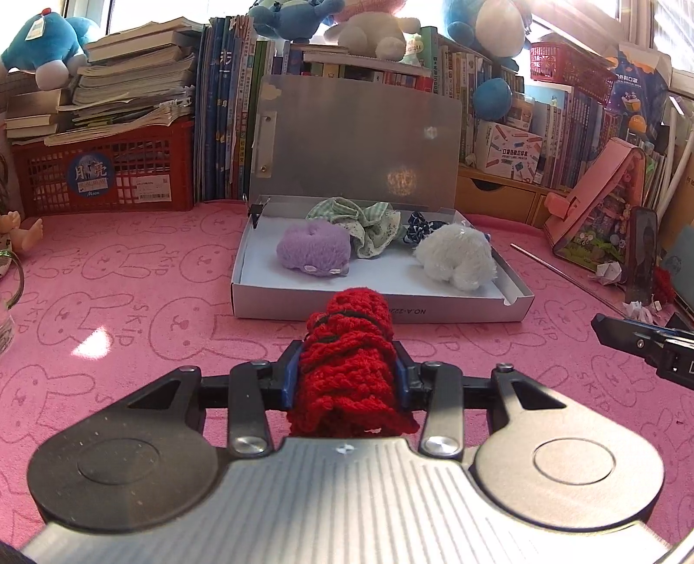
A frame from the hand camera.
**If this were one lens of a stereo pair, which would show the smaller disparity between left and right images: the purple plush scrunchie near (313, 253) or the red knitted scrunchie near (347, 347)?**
the purple plush scrunchie

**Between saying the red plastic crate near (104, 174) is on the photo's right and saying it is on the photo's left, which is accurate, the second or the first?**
the second

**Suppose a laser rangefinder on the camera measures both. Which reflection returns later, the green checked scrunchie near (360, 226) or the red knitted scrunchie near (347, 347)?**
the green checked scrunchie

